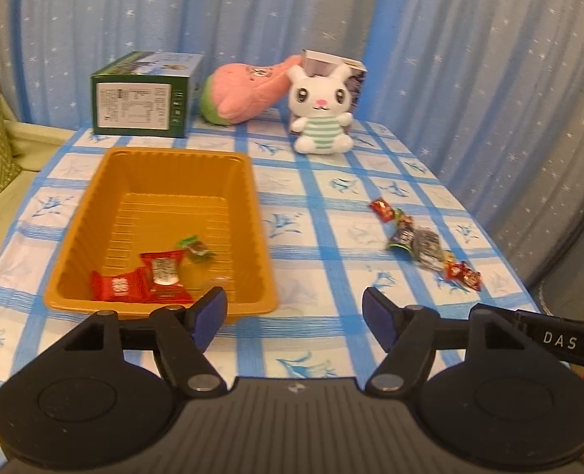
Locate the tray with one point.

(160, 220)

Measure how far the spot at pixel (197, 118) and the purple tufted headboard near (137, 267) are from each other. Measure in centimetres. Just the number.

Not found.

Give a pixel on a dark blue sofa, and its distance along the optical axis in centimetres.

Not in the image.

